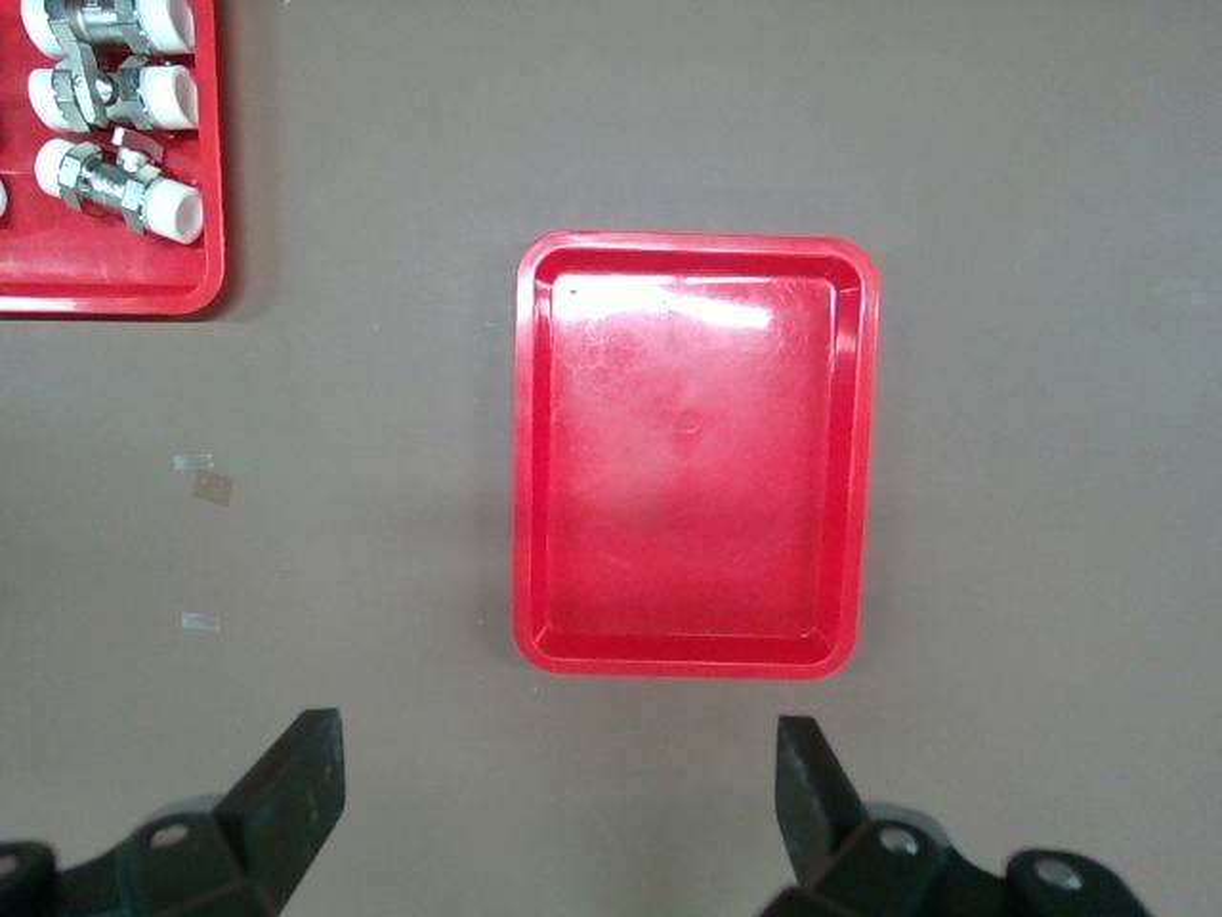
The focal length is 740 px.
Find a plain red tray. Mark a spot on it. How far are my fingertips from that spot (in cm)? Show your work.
Where the fingertips would meet: at (567, 730), depth ≈ 16.4 cm
Plain red tray: at (697, 367), depth ≈ 57.0 cm
Ahead = object depth - fingertip depth = 57.0 - 16.4 = 40.6 cm
Right of the fingertips ≈ 7.4 cm
Down from the fingertips ≈ -13.2 cm
Straight-line distance = √(ahead² + right² + down²) = √(40.6² + 7.4² + (-13.2)²) = 43.3 cm
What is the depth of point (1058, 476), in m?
0.578
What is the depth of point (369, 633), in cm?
59.6
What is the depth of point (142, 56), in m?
0.510
